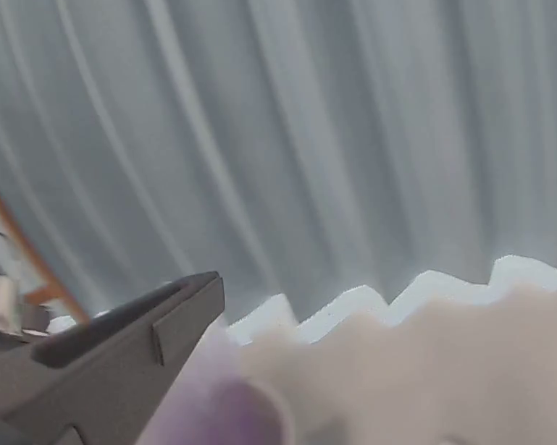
depth to the spot at pixel (x=342, y=253): 89.9 centimeters
the spot at pixel (x=177, y=1)–the spot at pixel (x=342, y=253) distance: 63.5 centimeters
greater camera distance (the spot at pixel (x=371, y=73), the spot at pixel (x=362, y=339)): The spot at pixel (x=362, y=339)
distance from camera to the spot at pixel (x=177, y=1): 56.7 centimeters
greater camera distance (the spot at pixel (x=413, y=86), the spot at pixel (x=436, y=363)): The spot at pixel (x=436, y=363)
